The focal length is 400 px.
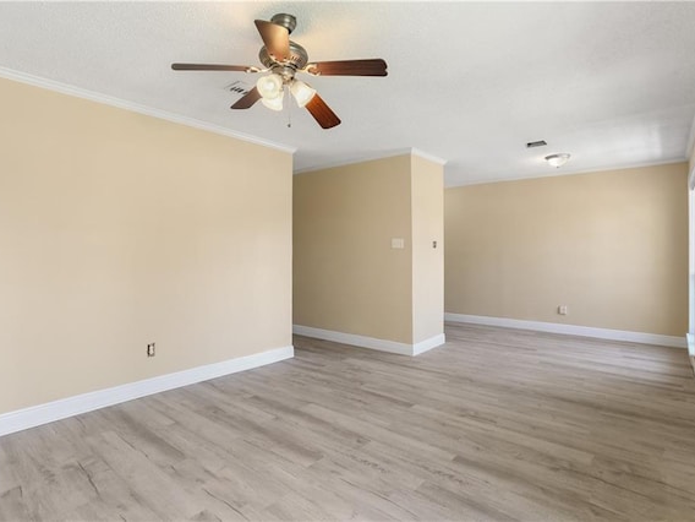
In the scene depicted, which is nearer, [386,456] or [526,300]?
[386,456]

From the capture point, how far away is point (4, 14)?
207cm

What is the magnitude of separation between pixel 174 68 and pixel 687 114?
4195 mm

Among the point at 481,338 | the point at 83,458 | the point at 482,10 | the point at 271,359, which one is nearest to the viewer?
the point at 482,10

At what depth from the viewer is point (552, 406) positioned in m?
3.25

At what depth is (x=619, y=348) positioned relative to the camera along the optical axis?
5.20m

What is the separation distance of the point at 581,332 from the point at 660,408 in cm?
293

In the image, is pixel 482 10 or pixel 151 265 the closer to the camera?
pixel 482 10

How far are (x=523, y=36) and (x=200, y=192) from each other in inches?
116

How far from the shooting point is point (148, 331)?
137 inches

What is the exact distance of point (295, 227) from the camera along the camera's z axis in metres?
5.96

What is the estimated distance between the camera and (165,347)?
142 inches

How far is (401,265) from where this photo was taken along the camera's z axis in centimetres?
493

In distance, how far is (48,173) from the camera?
2.89 meters

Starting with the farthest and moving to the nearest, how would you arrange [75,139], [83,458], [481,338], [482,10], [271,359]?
[481,338] → [271,359] → [75,139] → [83,458] → [482,10]

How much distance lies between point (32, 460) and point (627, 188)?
7018 mm

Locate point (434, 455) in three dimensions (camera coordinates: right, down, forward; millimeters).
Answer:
(540, 1201, 2462)

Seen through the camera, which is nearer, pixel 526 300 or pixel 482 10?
pixel 482 10

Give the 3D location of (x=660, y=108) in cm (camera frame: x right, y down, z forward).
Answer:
(265, -129, 341)

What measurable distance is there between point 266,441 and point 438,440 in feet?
3.77

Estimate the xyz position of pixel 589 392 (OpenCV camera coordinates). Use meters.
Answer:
(2.15, 1.17, 3.56)

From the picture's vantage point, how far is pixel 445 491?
6.85 feet

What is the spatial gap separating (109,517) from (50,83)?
2901 mm
